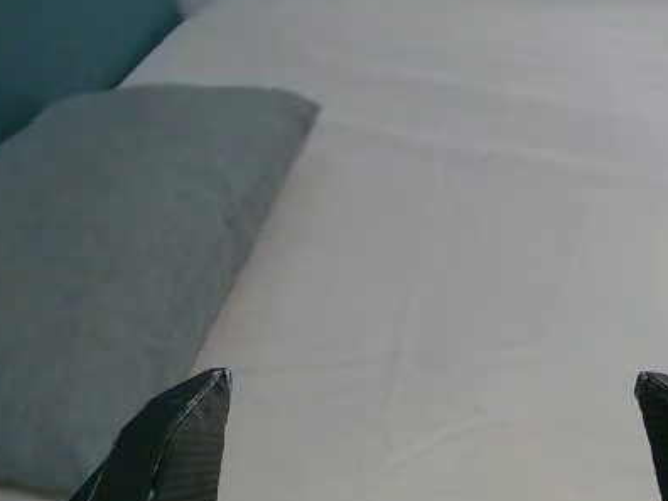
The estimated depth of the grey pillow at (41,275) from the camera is 43.3 centimetres.
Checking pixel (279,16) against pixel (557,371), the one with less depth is pixel (557,371).
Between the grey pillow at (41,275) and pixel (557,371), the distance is 33.8 centimetres.
